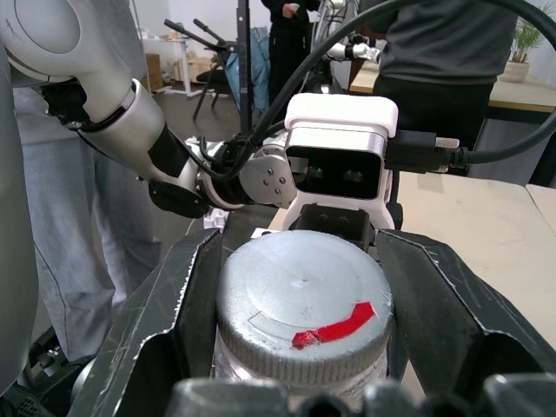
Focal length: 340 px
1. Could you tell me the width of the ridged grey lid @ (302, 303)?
About 4.1 centimeters.
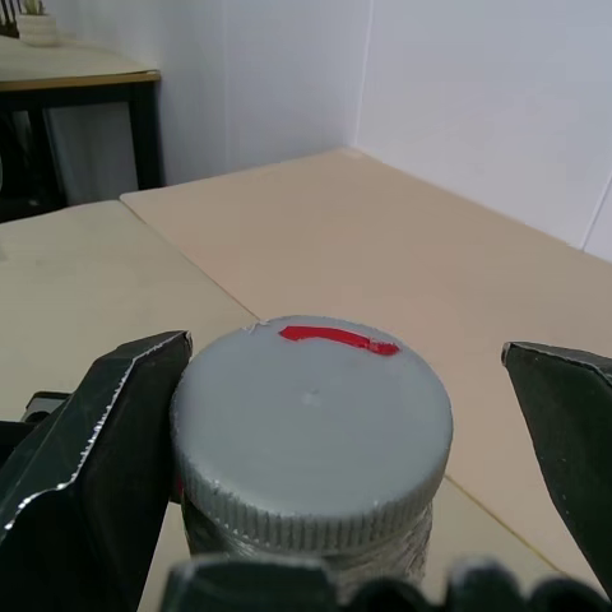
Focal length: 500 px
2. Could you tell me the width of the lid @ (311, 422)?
About 4.2 centimeters.
